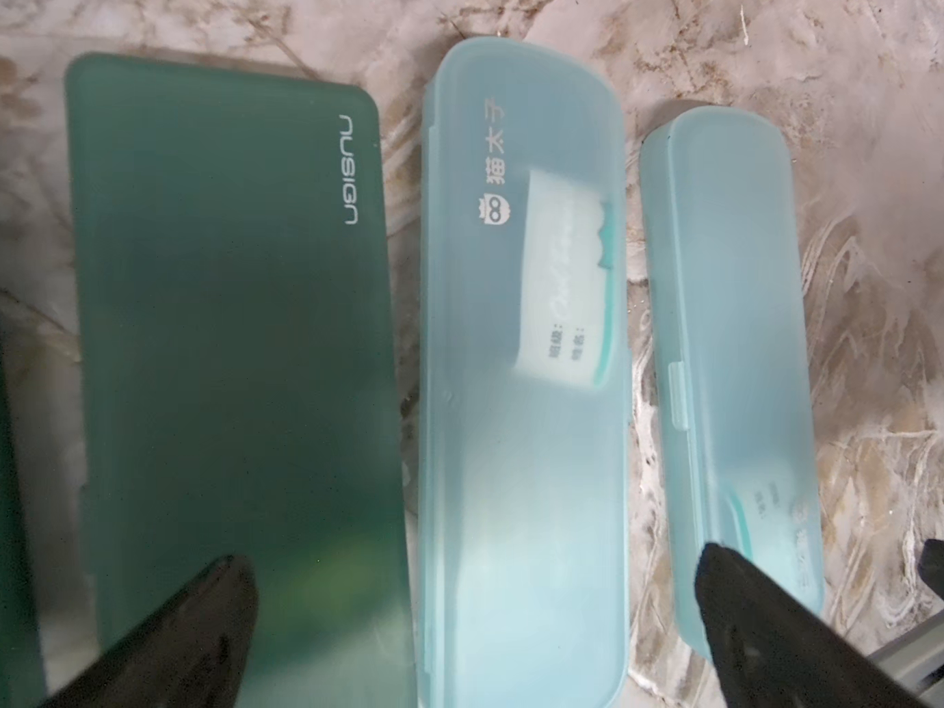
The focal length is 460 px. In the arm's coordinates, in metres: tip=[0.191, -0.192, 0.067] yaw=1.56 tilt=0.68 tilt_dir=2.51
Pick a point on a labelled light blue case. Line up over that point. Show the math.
Labelled light blue case: pixel (522, 253)
Going straight down, the gripper lands at: (411, 504)
Error right in the image ≈ 0.033 m
Error up in the image ≈ 0.071 m
Image right, in the arm's axes = (cos(yaw), sin(yaw)) = (cos(1.56), sin(1.56)) = (0.011, 1.000)
Image up, in the arm's axes = (-sin(yaw), cos(yaw)) = (-1.000, 0.011)
Move = error right × image right + error up × image up = 0.033 × (0.011, 1.000) + 0.071 × (-1.000, 0.011) = (-0.071, 0.034) m
Goal = tip + move = (0.191, -0.192) + (-0.071, 0.034) = (0.120, -0.158) m
Length of the move = √((-0.071)² + 0.034²) = 0.079 m
Lined up before the move (within 0.02 m)? 0.079 ≥ 0.02, so no
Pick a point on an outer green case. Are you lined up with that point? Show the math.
Outer green case: pixel (235, 312)
Going straight down, the gripper lands at: (411, 504)
Error right in the image ≈ -0.048 m
Error up in the image ≈ 0.051 m
Image right, in the arm's axes = (cos(yaw), sin(yaw)) = (cos(1.56), sin(1.56)) = (0.011, 1.000)
Image up, in the arm's axes = (-sin(yaw), cos(yaw)) = (-1.000, 0.011)
Move = error right × image right + error up × image up = -0.048 × (0.011, 1.000) + 0.051 × (-1.000, 0.011) = (-0.052, -0.047) m
Goal = tip + move = (0.191, -0.192) + (-0.052, -0.047) = (0.139, -0.239) m
Length of the move = √((-0.052)² + (-0.047)²) = 0.070 m
Lined up (within 0.02 m)? 0.070 ≥ 0.02, so no
